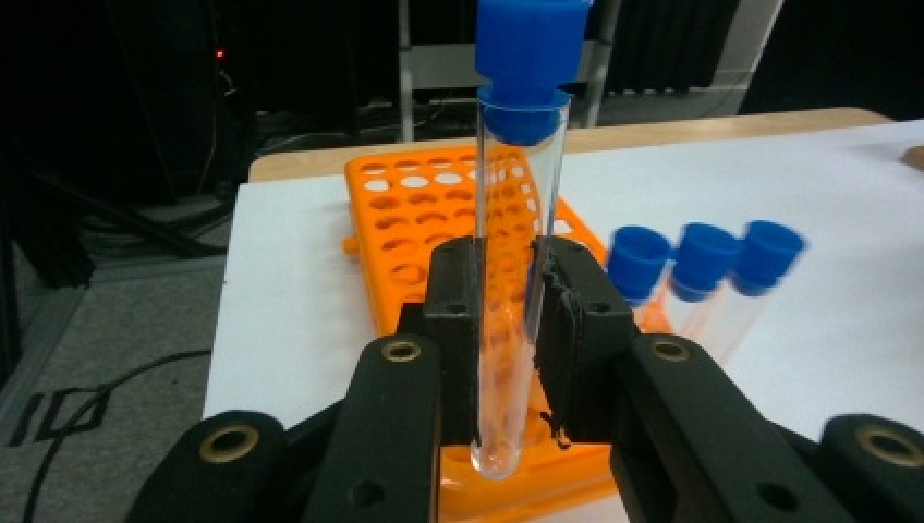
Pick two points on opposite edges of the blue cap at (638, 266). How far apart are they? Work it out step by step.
Physical size ~ 1.3 cm
Edges: (612, 255), (659, 276)
Size in pixels = sqrt((659 - 612)**2 + (276 - 255)**2) = 51 px
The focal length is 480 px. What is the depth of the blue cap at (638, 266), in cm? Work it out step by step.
Depth = focal length * physical size / size in pixels = 480 * 1.3 / 51 = 12.2 cm
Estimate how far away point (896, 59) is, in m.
1.101
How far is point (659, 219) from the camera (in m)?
0.370
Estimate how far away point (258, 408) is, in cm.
22.3
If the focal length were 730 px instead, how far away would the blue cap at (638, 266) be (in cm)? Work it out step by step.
Depth = focal length * physical size / size in pixels = 730 * 1.3 / 51 = 18.6 cm
